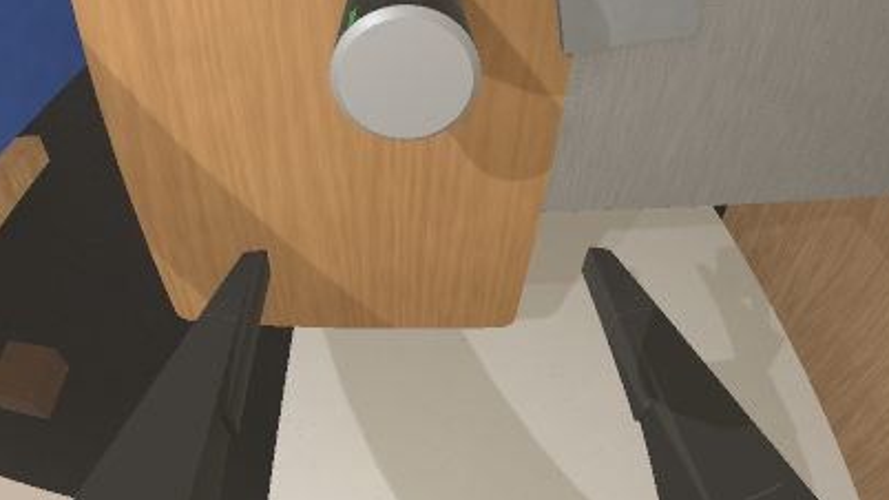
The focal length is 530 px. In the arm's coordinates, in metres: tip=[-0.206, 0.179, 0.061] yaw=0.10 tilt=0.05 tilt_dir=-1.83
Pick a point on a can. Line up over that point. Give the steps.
Can: pixel (403, 49)
Going straight down, the gripper lands at: (413, 33)
Offset right in the picture: about -0.004 m
Offset up in the picture: about -0.008 m
Picture right, in the arm's axes = (cos(yaw), sin(yaw)) = (cos(0.10), sin(0.10)) = (0.995, 0.100)
Picture up, in the arm's axes = (-sin(yaw), cos(yaw)) = (-0.100, 0.995)
Move = offset right * picture right + offset up * picture up = -0.004 * (0.995, 0.100) + (-0.008) * (-0.100, 0.995) = (-0.003, -0.008) m
Target = tip + move = (-0.206, 0.179) + (-0.003, -0.008) = (-0.209, 0.171) m
Distance to move = sqrt((-0.003)^2 + (-0.008)^2) = 0.009 m
Lined up before the move (within 0.02 m)? 0.009 < 0.02, so yes
